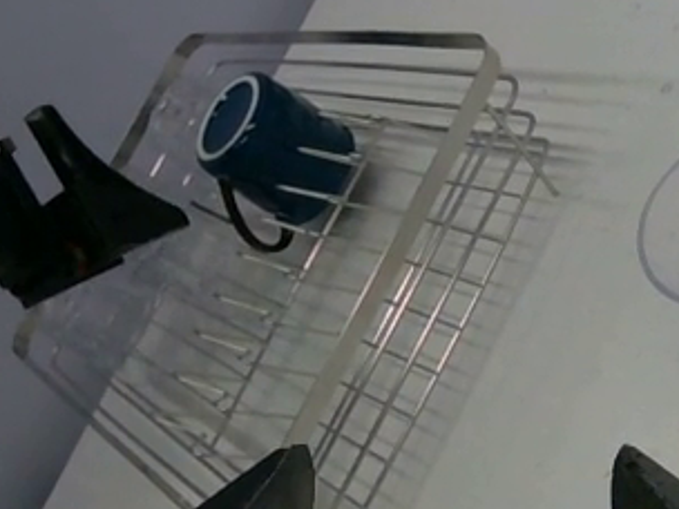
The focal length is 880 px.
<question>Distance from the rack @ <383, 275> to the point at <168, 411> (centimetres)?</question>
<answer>That's roughly 35.8cm.</answer>
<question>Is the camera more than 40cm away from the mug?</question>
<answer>Yes</answer>
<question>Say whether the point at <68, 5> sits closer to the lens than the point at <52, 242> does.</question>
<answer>No</answer>
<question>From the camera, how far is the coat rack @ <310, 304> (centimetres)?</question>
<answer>I don't see the coat rack anywhere in the frame.</answer>
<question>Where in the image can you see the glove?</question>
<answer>The camera can't see the glove from here.</answer>
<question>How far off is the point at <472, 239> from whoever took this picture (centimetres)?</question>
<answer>Roughly 56.5cm from the viewpoint.</answer>
